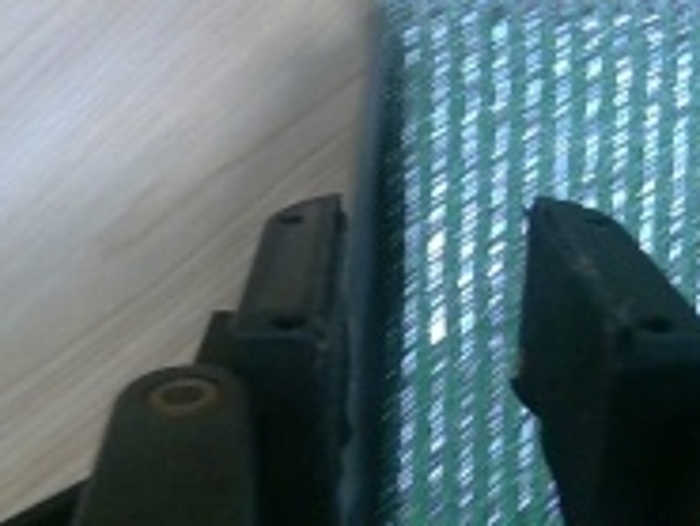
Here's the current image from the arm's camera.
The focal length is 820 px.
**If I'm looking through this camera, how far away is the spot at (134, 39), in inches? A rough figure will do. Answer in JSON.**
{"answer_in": 7}

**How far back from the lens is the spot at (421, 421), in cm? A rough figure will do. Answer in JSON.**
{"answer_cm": 16}

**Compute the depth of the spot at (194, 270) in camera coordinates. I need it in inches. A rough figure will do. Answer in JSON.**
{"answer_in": 7}

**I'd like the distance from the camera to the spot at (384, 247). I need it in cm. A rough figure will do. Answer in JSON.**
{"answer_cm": 16}

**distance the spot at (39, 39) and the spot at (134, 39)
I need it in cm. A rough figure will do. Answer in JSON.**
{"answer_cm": 2}

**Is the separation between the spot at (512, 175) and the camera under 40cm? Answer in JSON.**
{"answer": true}

